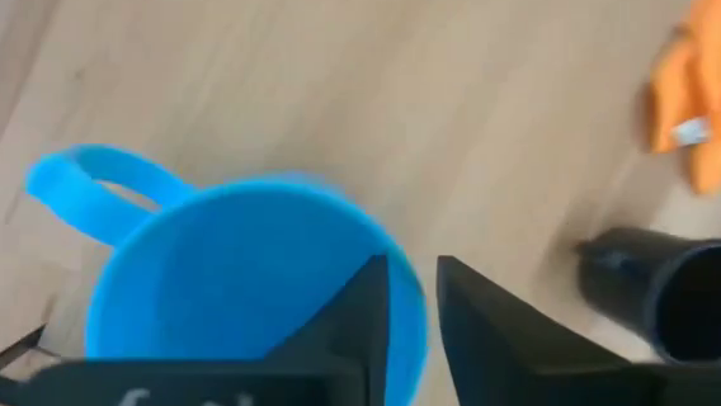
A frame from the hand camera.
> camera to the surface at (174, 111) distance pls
Its depth is about 31.3 cm.
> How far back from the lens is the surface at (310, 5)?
Approximately 31.8 cm.
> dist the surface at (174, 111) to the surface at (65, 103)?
Around 7.5 cm, point to point.
